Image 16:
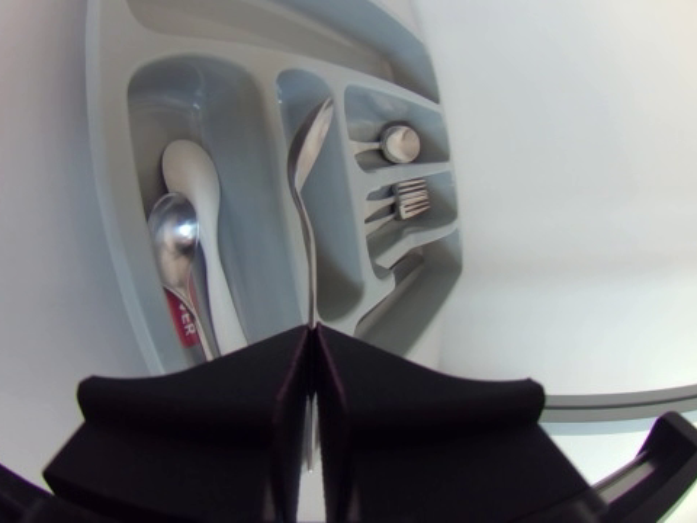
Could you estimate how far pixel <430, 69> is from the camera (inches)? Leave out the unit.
12.7
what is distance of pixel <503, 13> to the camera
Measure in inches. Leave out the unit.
18.5
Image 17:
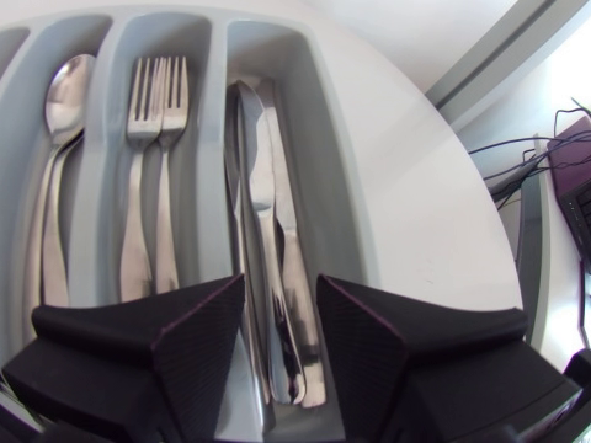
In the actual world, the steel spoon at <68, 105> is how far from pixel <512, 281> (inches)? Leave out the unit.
17.6
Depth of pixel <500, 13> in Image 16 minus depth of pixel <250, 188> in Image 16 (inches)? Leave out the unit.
13.4
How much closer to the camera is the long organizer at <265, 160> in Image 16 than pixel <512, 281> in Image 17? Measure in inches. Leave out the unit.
5.1
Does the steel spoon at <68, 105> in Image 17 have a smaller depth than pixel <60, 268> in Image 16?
Nope.
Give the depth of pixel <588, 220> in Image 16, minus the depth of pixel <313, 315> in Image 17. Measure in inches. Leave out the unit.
14.3
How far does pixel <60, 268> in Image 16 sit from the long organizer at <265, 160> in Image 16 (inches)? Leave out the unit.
3.6
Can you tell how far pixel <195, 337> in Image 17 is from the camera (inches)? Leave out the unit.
2.3
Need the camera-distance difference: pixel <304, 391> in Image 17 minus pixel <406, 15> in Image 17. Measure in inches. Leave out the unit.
-10.0
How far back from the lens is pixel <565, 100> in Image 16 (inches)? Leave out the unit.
18.6
